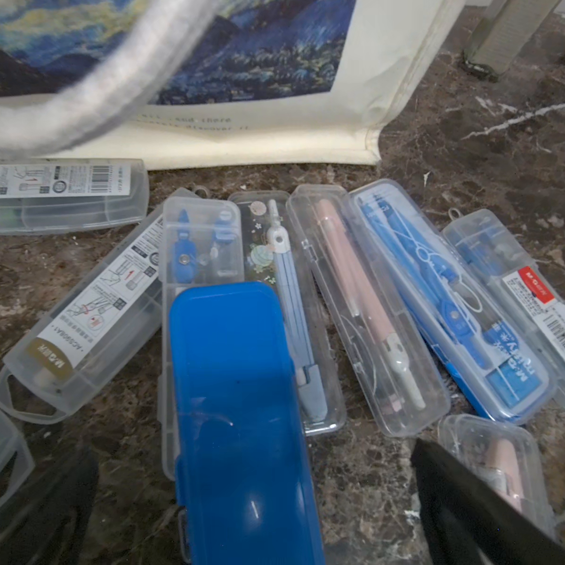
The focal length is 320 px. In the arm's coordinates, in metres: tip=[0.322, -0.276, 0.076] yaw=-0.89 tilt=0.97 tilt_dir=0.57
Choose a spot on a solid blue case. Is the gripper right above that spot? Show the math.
Solid blue case: pixel (235, 415)
Going straight down, the gripper lands at: (240, 461)
Error right in the image ≈ -0.003 m
Error up in the image ≈ 0.015 m
Image right, in the arm's axes = (cos(yaw), sin(yaw)) = (cos(-0.89), sin(-0.89)) = (0.629, -0.777)
Image up, in the arm's axes = (-sin(yaw), cos(yaw)) = (0.777, 0.629)
Move = error right * image right + error up * image up = -0.003 * (0.629, -0.777) + 0.015 * (0.777, 0.629) = (0.010, 0.012) m
Target = tip + move = (0.322, -0.276) + (0.010, 0.012) = (0.332, -0.264) m
Distance to move = sqrt(0.010^2 + 0.012^2) = 0.016 m
Lined up (within 0.02 m)? 0.016 < 0.02, so yes
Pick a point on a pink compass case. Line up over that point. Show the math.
Pink compass case: pixel (367, 313)
Going straight down, the gripper lands at: (240, 461)
Error right in the image ≈ 0.071 m
Error up in the image ≈ 0.067 m
Image right, in the arm's axes = (cos(yaw), sin(yaw)) = (cos(-0.89), sin(-0.89)) = (0.629, -0.777)
Image up, in the arm's axes = (-sin(yaw), cos(yaw)) = (0.777, 0.629)
Move = error right * image right + error up * image up = 0.071 * (0.629, -0.777) + 0.067 * (0.777, 0.629) = (0.097, -0.013) m
Target = tip + move = (0.322, -0.276) + (0.097, -0.013) = (0.419, -0.289) m
Distance to move = sqrt(0.097^2 + (-0.013)^2) = 0.098 m
Lined up to begin with (within 0.02 m)? 0.098 >= 0.02, so no
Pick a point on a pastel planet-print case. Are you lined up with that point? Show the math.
Pastel planet-print case: pixel (263, 254)
Going straight down, the gripper lands at: (240, 461)
Error right in the image ≈ 0.014 m
Error up in the image ≈ 0.102 m
Image right, in the arm's axes = (cos(yaw), sin(yaw)) = (cos(-0.89), sin(-0.89)) = (0.629, -0.777)
Image up, in the arm's axes = (-sin(yaw), cos(yaw)) = (0.777, 0.629)
Move = error right * image right + error up * image up = 0.014 * (0.629, -0.777) + 0.102 * (0.777, 0.629) = (0.088, 0.053) m
Target = tip + move = (0.322, -0.276) + (0.088, 0.053) = (0.410, -0.223) m
Distance to move = sqrt(0.088^2 + 0.053^2) = 0.103 m
Lined up (within 0.02 m)? 0.103 >= 0.02, so no
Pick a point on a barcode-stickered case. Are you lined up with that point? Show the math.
Barcode-stickered case: pixel (538, 309)
Going straight down, the gripper lands at: (240, 461)
Error right in the image ≈ 0.185 m
Error up in the image ≈ 0.077 m
Image right, in the arm's axes = (cos(yaw), sin(yaw)) = (cos(-0.89), sin(-0.89)) = (0.629, -0.777)
Image up, in the arm's axes = (-sin(yaw), cos(yaw)) = (0.777, 0.629)
Move = error right * image right + error up * image up = 0.185 * (0.629, -0.777) + 0.077 * (0.777, 0.629) = (0.176, -0.095) m
Target = tip + move = (0.322, -0.276) + (0.176, -0.095) = (0.498, -0.371) m
Distance to move = sqrt(0.176^2 + (-0.095)^2) = 0.200 m
Lined up (within 0.02 m)? 0.200 >= 0.02, so no
